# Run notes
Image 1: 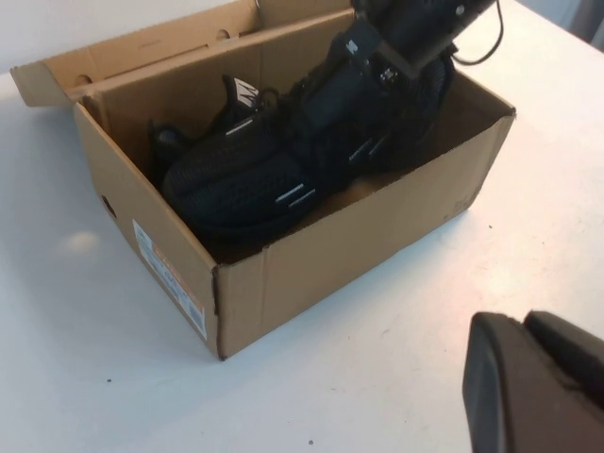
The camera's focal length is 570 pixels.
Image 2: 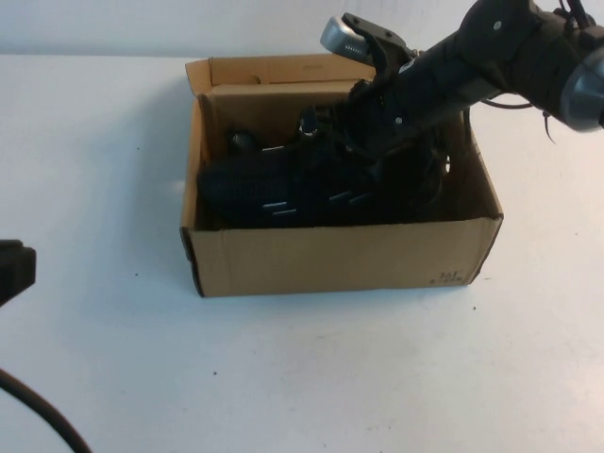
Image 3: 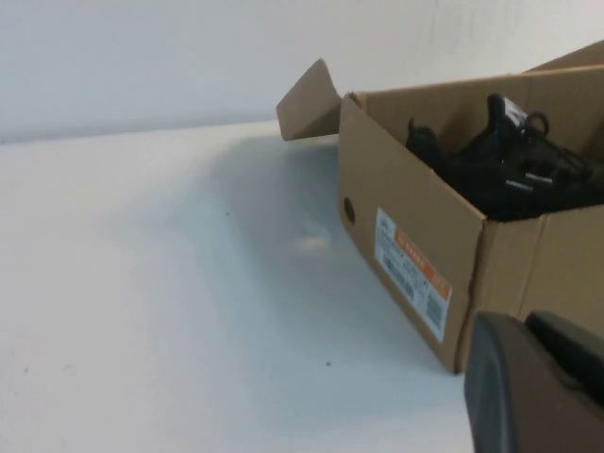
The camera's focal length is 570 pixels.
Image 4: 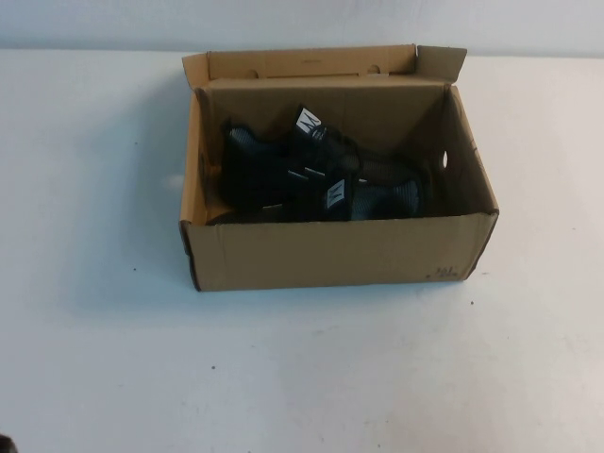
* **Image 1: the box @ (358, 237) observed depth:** 46.5 cm
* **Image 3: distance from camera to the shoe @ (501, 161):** 47.1 cm
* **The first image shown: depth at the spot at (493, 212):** 60.4 cm
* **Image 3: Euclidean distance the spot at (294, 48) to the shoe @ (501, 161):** 33.6 cm
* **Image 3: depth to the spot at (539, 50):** 79.0 cm
